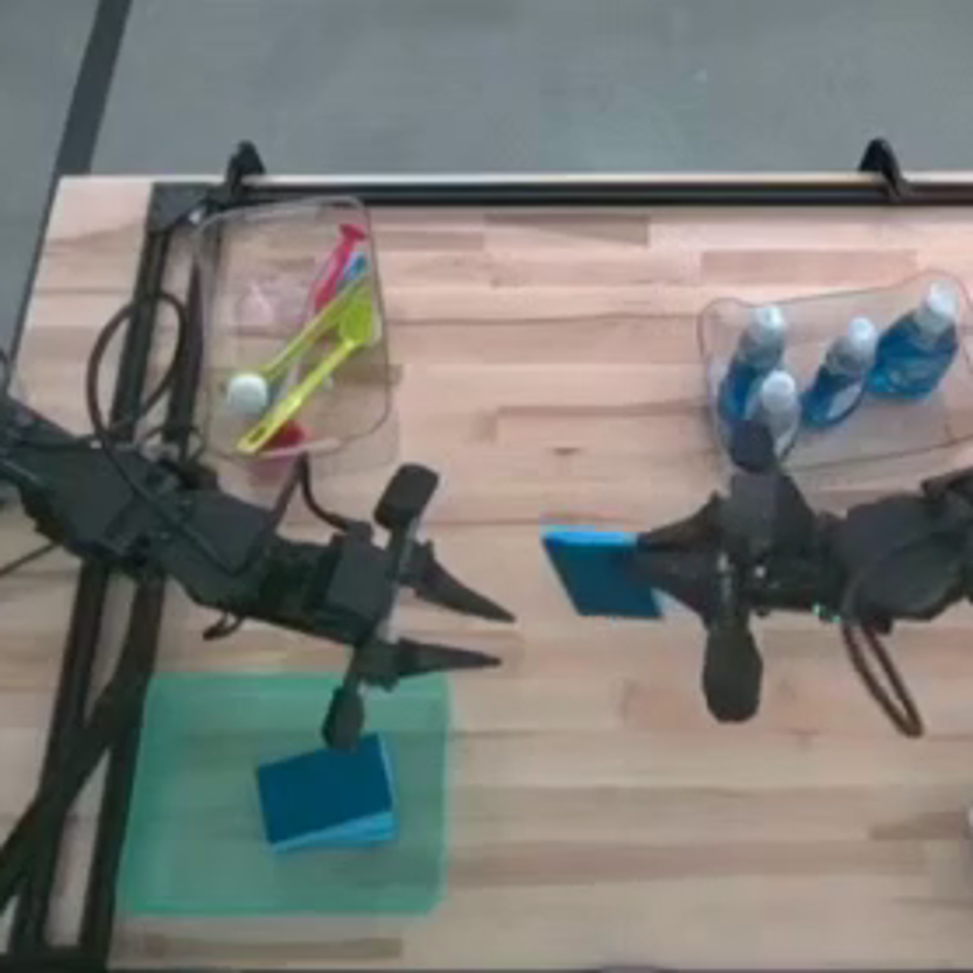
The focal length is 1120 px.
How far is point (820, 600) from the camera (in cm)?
67.7
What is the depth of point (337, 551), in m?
0.657
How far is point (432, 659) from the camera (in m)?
0.706
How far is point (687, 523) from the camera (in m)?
0.720
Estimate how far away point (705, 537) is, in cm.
71.3
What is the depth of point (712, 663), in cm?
64.3
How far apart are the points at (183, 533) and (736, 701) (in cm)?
33.4
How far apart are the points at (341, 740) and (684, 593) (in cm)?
22.9
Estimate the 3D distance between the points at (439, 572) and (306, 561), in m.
0.084
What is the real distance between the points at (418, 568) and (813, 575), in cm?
24.8
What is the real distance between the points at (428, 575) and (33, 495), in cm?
37.0
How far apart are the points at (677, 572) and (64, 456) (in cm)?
39.6
